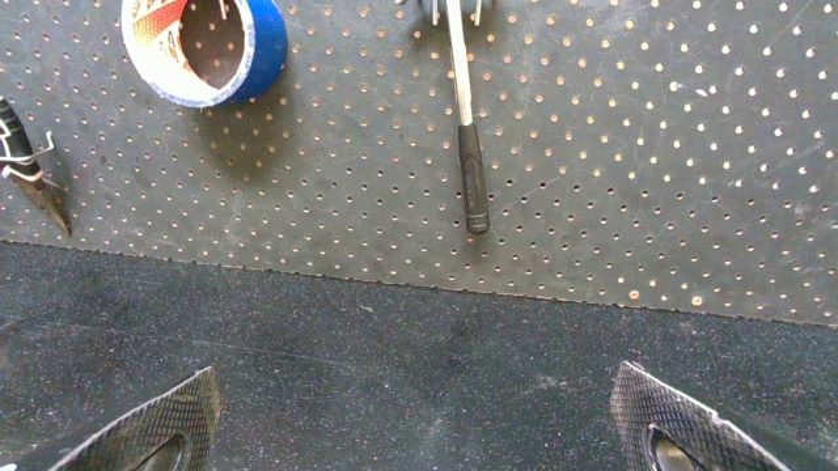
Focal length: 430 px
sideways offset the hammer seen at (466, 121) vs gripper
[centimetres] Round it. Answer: right by 3 centimetres
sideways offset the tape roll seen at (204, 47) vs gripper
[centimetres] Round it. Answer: left by 16 centimetres
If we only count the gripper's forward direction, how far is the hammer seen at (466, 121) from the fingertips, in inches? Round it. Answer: 9 inches
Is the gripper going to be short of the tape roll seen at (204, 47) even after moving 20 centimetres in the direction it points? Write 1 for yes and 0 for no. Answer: 1
